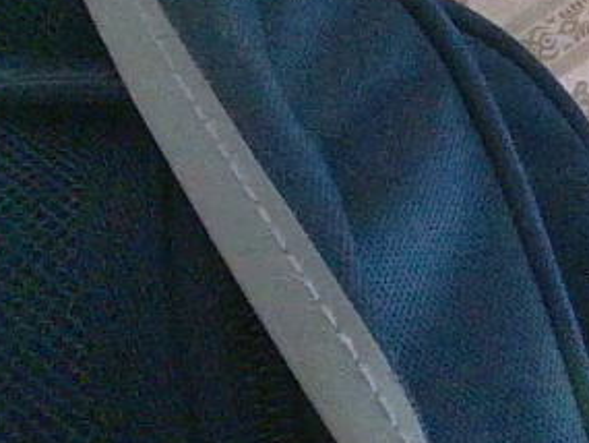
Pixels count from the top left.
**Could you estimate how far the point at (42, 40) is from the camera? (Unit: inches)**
3.9 in

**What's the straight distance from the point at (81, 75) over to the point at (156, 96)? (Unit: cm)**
1.6 cm

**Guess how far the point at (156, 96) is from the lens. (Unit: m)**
0.085 m

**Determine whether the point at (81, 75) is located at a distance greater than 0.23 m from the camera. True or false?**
false

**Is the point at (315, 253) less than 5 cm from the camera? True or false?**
false

